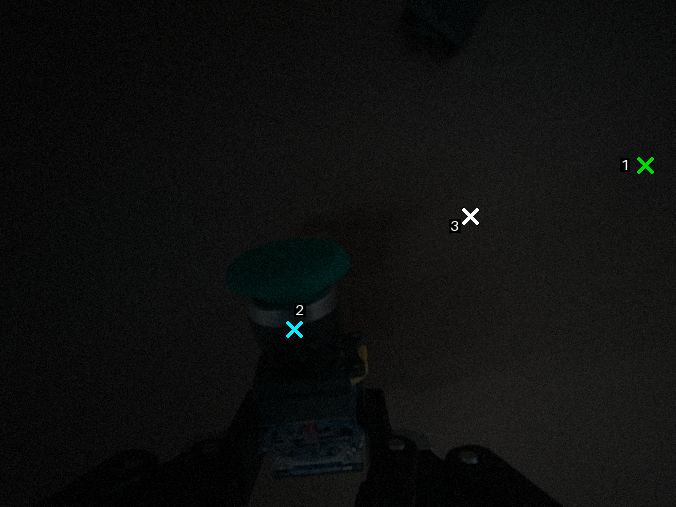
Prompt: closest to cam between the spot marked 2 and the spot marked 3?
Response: the spot marked 2

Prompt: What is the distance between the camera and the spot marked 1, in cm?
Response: about 13.7 centimeters

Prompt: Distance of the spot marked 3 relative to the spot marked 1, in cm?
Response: about 5.9 centimeters

